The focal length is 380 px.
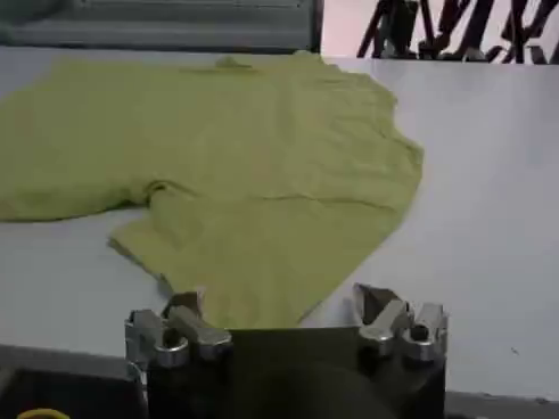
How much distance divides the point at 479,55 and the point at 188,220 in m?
1.247

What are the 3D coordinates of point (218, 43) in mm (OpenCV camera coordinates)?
(-176, -474, 1086)

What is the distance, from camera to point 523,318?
0.228 m

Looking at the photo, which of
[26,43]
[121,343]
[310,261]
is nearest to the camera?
[121,343]

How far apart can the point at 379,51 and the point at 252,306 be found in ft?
3.589

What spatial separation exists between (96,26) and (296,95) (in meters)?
0.961

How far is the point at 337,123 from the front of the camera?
43.8cm

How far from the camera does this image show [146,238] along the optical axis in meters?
0.269

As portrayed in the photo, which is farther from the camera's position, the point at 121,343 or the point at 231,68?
the point at 231,68

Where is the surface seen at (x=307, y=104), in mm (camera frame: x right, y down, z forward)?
(36, -133, 481)

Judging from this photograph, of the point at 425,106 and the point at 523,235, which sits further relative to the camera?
the point at 425,106

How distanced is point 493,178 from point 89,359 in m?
0.356

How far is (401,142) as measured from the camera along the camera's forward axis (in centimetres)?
39.4

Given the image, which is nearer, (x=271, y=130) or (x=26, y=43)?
(x=271, y=130)

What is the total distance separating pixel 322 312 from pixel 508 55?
1400 mm

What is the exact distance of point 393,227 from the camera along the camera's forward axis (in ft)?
0.951

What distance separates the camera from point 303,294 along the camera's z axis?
0.767ft

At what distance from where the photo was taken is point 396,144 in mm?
394

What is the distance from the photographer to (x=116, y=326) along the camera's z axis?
216 mm

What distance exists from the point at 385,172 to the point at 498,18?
1397 mm

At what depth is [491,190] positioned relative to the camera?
33.4cm

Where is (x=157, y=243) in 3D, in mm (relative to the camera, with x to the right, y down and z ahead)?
(-87, 24, 267)

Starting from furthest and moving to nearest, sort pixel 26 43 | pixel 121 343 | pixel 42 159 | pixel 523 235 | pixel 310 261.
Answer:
1. pixel 26 43
2. pixel 42 159
3. pixel 523 235
4. pixel 310 261
5. pixel 121 343
